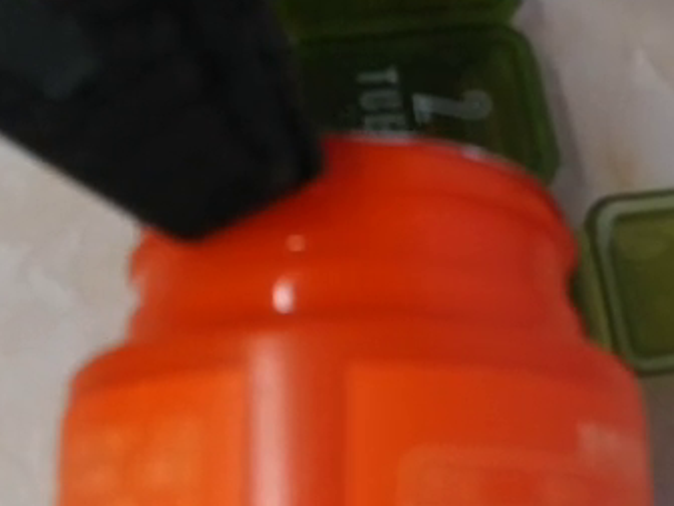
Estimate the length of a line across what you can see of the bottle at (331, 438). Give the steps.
Real span ≈ 4.6 cm
Endpoints: (63, 438), (644, 438)
Apparent span = 644 − 63 = 581 px
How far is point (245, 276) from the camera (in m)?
0.076
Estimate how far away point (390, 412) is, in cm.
6.6
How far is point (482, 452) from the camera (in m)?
0.067
